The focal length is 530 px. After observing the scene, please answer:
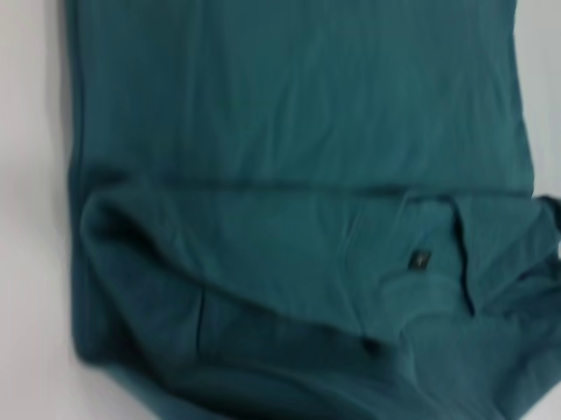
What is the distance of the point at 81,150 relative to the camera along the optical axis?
223mm

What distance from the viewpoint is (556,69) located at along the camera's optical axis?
2.406ft

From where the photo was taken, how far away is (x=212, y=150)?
0.273m

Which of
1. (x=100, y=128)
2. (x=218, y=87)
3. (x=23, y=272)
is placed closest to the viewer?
(x=23, y=272)

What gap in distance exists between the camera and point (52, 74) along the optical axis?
215mm

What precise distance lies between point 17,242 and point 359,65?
26.5 centimetres

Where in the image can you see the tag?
(418, 260)

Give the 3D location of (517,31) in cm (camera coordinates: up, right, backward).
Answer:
(21.4, 28.6, -63.5)

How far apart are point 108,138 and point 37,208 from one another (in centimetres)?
4.8

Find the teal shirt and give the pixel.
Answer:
(299, 131)

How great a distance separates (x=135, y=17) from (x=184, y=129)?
0.056m

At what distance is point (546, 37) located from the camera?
720 millimetres

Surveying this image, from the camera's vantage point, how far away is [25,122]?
205mm

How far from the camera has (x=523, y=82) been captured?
627 millimetres

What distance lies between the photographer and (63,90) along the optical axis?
218 mm

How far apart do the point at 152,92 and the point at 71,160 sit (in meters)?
0.058

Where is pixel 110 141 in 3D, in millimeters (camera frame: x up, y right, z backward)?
(32, -73, -238)

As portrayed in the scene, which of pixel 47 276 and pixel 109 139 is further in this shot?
pixel 109 139
